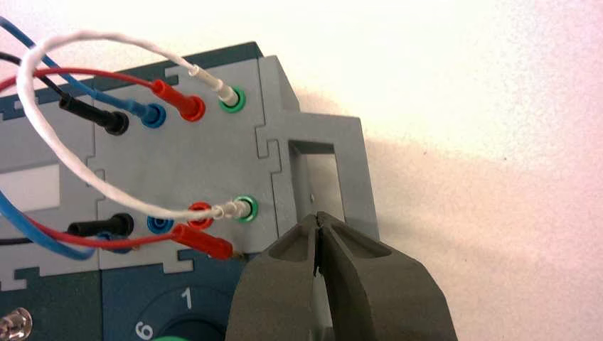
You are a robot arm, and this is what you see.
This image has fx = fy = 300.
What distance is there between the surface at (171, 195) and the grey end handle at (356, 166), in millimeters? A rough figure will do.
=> 97
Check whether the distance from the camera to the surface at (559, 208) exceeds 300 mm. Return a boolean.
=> False
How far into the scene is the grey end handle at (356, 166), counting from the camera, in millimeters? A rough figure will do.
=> 144
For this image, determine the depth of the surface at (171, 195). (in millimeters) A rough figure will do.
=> 159
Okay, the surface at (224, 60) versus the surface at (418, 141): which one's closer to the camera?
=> surface at (224, 60)
